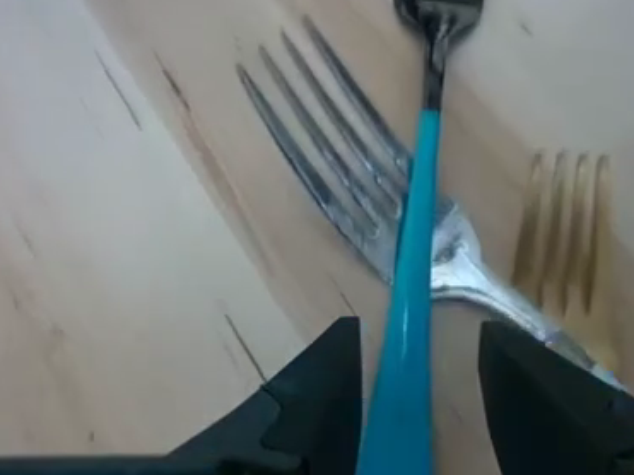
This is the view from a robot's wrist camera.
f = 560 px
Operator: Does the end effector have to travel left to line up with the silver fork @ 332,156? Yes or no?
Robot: Yes.
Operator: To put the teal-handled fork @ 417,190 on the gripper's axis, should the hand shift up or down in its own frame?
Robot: Up.
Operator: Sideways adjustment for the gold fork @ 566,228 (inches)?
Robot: 1.4 inches to the right.
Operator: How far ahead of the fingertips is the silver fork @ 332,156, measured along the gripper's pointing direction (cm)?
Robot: 3.8 centimetres.
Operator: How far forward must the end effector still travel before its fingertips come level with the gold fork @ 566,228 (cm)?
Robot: 2.8 centimetres.
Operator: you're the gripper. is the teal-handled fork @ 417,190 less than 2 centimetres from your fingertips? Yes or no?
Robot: No.
